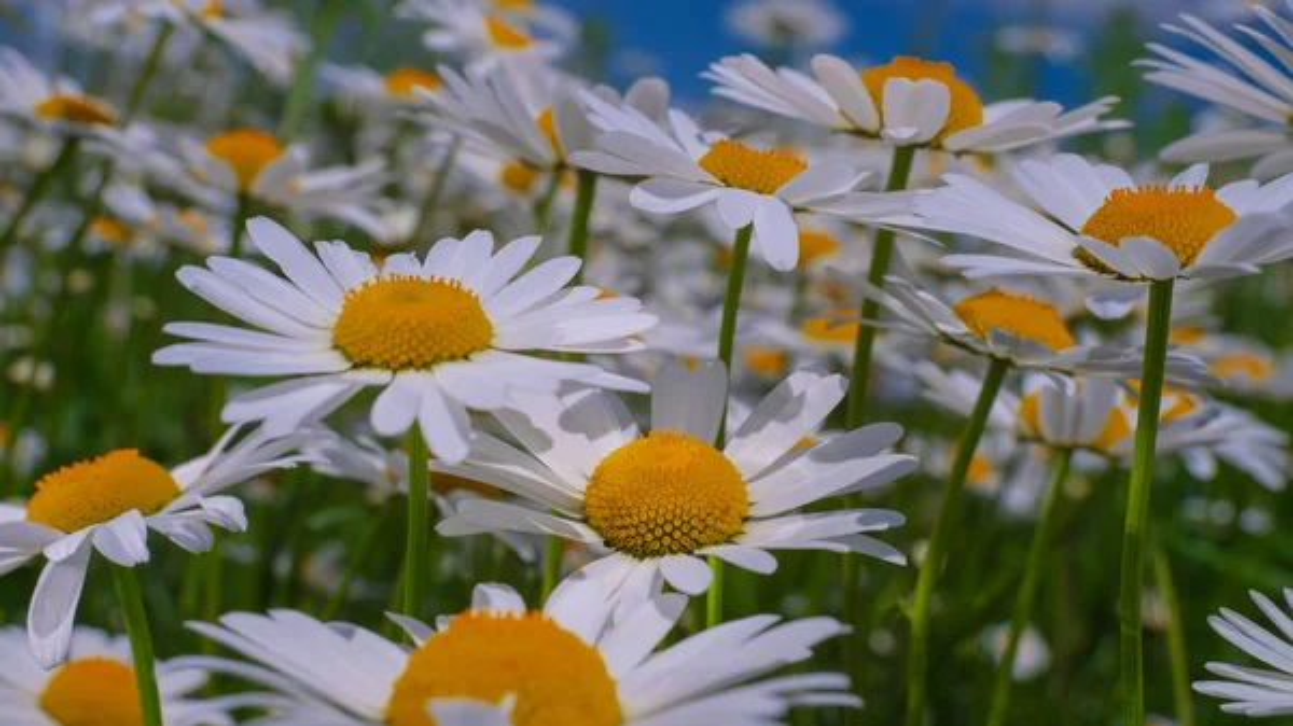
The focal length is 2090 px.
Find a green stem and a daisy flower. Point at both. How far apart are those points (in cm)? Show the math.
Green stem: pixel (416, 524), depth ≈ 22.0 cm
Daisy flower: pixel (399, 330), depth ≈ 22.4 cm
Offset in the image plane ≈ 2.1 cm
Depth offset = 22.4 − 22.0 = 0.4 cm
Total distance = √(offset in the image plane² + depth offset²) = √(2.1² + 0.4²) = 2.1 cm
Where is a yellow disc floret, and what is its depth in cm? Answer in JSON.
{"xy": [666, 496], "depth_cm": 22.3}
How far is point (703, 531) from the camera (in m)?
0.227
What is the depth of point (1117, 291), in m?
0.233
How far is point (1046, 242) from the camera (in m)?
0.247
